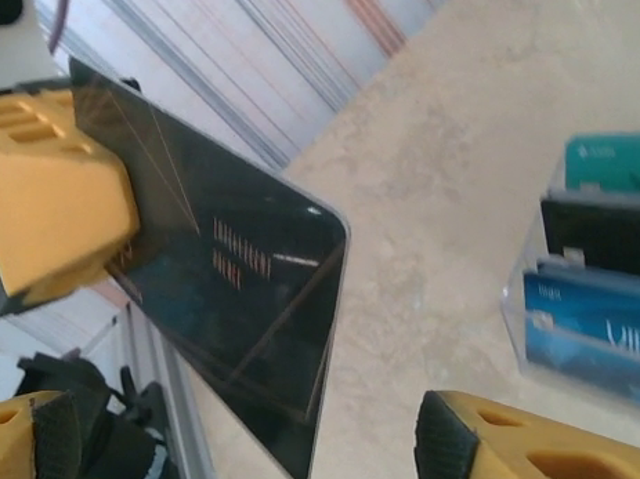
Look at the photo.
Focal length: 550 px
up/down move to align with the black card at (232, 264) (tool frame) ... up: 2.5 cm
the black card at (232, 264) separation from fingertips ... 2.7 cm
